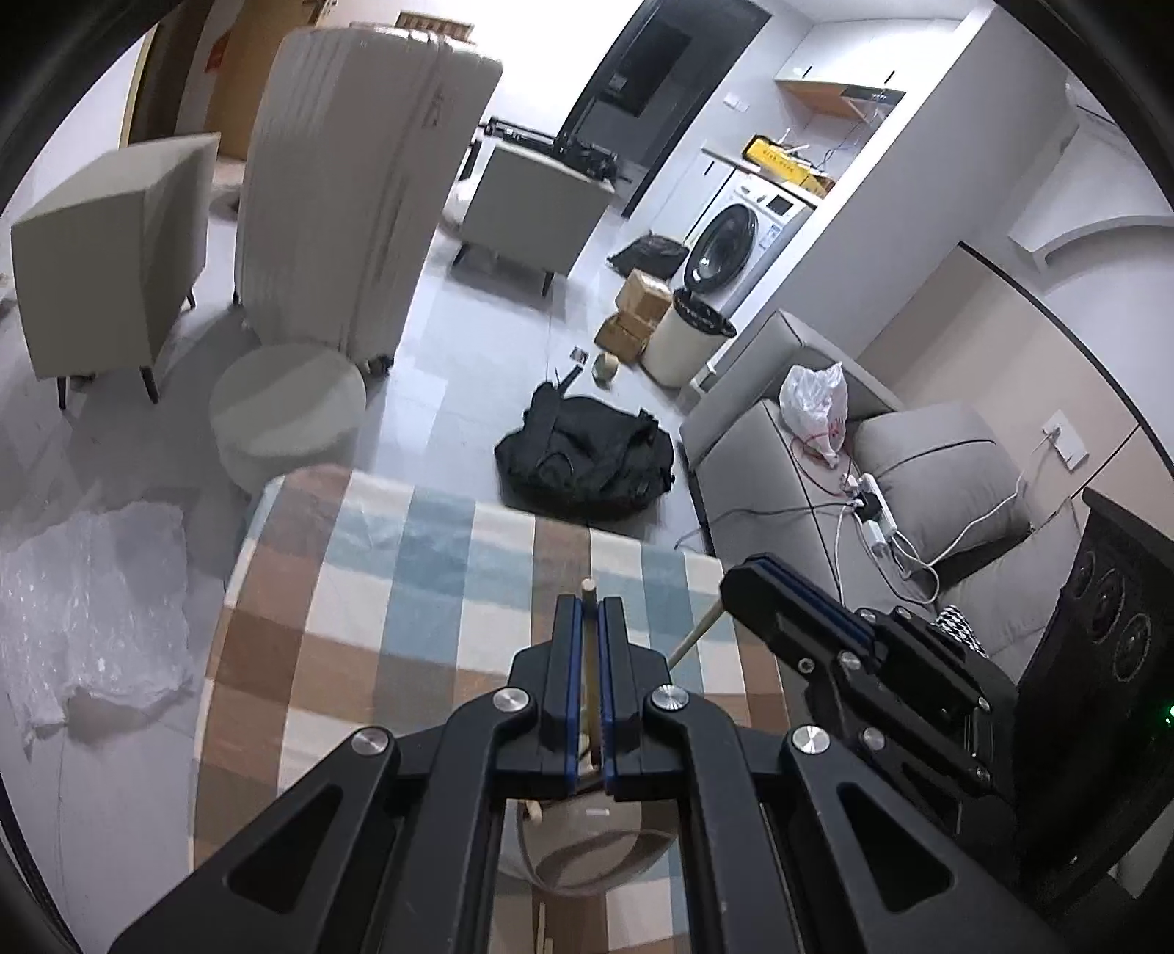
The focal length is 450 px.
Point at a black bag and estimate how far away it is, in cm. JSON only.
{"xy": [580, 459], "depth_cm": 95.9}
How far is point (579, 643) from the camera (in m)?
0.097
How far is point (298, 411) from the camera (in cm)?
57.7
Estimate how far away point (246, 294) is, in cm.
72.8
